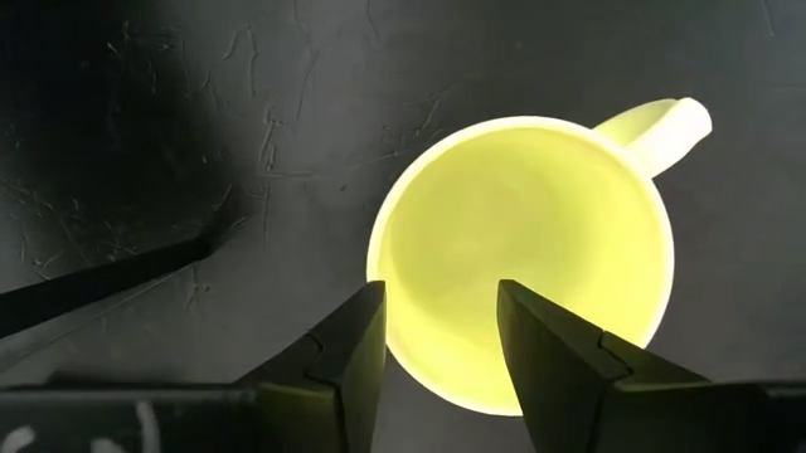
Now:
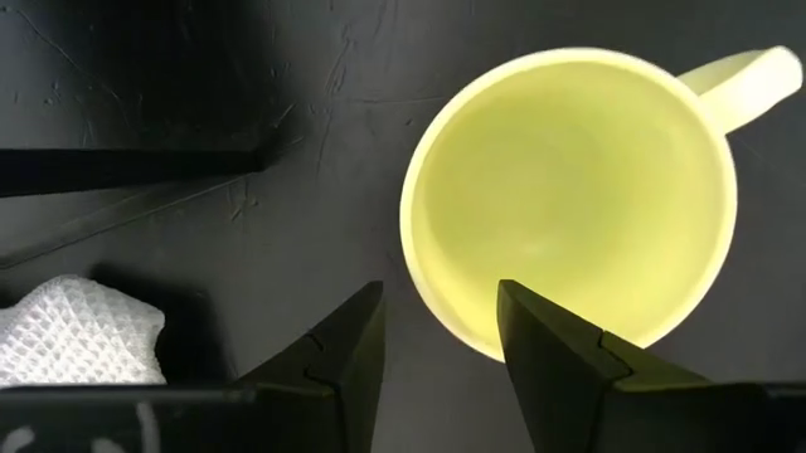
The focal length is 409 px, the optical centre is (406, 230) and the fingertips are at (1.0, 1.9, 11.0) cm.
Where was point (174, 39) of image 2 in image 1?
[104, 142]
